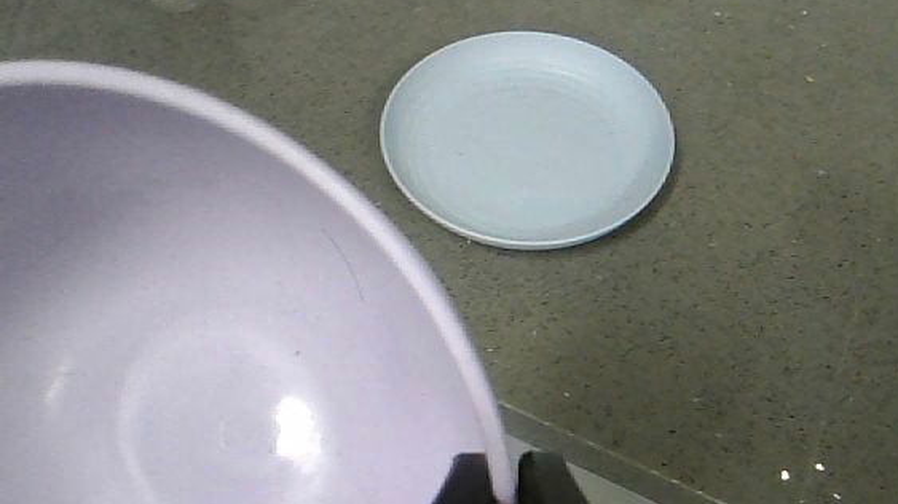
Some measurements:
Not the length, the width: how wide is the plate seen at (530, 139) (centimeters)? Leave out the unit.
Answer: 22.1
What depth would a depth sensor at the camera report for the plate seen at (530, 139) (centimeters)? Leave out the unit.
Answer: 62.6
